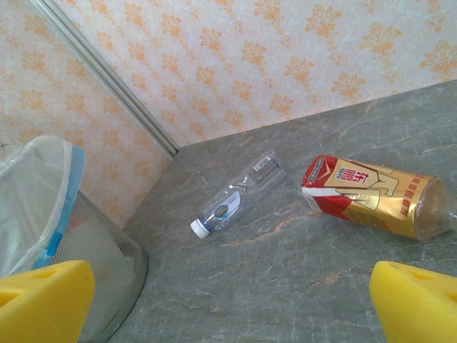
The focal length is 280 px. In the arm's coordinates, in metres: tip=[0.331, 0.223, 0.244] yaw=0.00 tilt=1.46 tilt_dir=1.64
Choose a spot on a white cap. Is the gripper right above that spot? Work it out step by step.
White cap: at (197, 226)
Where the gripper would land: below the picture
Gap right in the picture ≈ -0.181 m
Gap up in the picture ≈ 0.266 m
Picture right, in the arm's axes = (cos(yaw), sin(yaw)) = (cos(0.00), sin(0.00)) = (1.000, 0.000)
Picture up, in the arm's axes = (-sin(yaw), cos(yaw)) = (0.000, 1.000)
Move = gap right * picture right + gap up * picture up = -0.181 * (1.000, 0.000) + 0.266 * (0.000, 1.000) = (-0.181, 0.266) m
Goal = tip + move = (0.331, 0.223) + (-0.181, 0.266) = (0.150, 0.489) m
Distance to move = sqrt((-0.181)^2 + 0.266^2) = 0.322 m
Lined up (within 0.02 m)? 0.322 >= 0.02, so no
